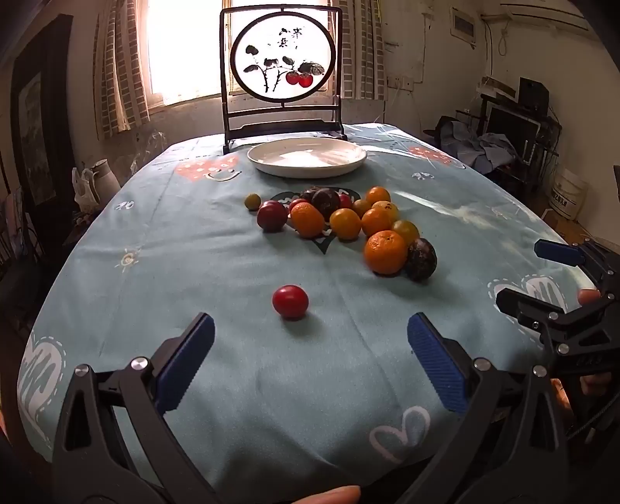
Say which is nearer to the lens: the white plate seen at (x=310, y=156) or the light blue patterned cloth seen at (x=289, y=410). the light blue patterned cloth
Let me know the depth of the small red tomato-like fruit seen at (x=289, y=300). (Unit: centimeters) 19.2 centimeters
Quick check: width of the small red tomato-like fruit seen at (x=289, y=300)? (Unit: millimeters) 31 millimeters
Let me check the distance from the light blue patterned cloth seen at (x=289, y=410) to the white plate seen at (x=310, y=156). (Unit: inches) 20.2 inches
